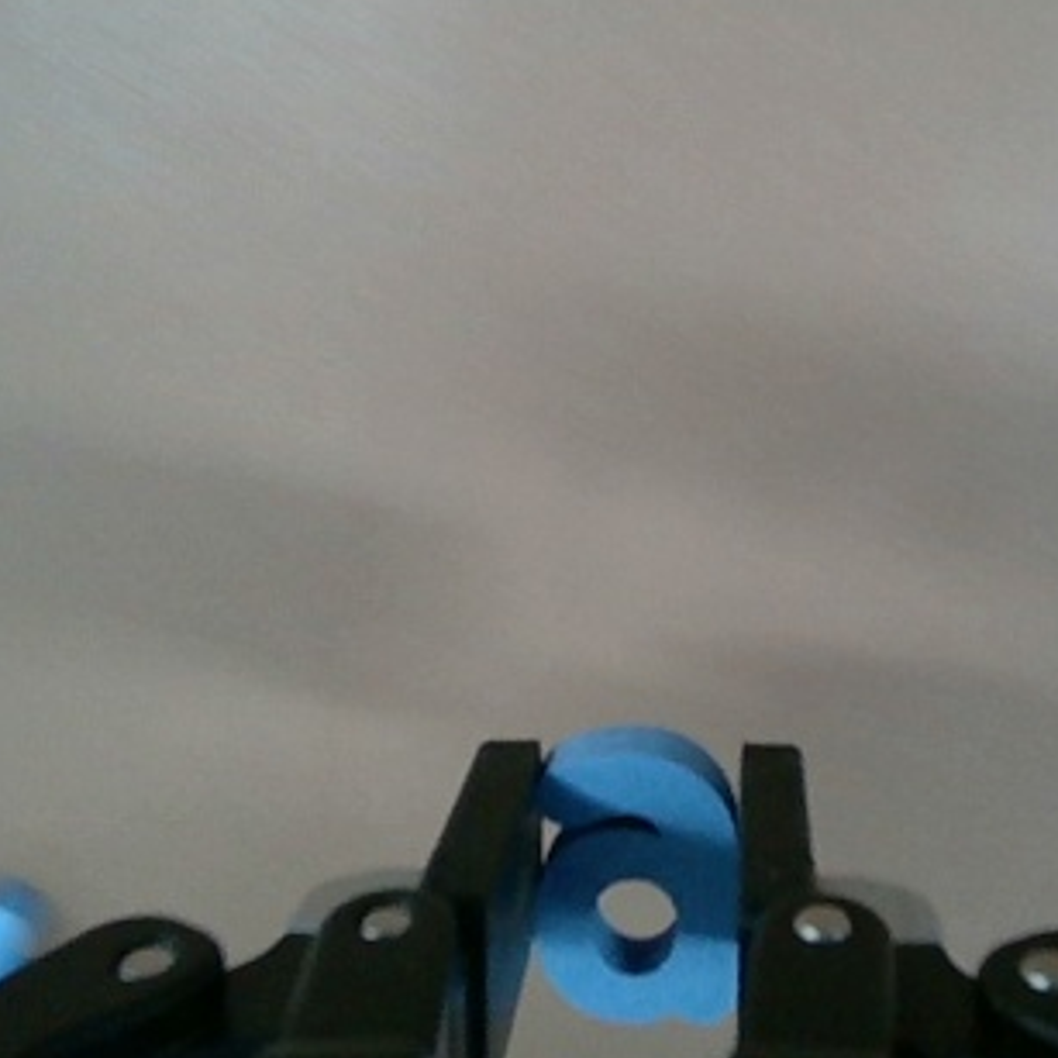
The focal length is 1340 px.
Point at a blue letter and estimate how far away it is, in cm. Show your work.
Location: (635, 877)
Edges: (632, 1022), (643, 729)
Apparent span = √((643 - 632)² + (1022 - 729)²) = 293 px
Physical span ≈ 3.4 cm
Distance from the camera = focal length · physical span / apparent span = 1340 · 3.4 / 293 = 15.5 cm
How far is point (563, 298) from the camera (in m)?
0.23
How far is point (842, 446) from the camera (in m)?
0.23
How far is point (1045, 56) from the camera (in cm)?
22.9
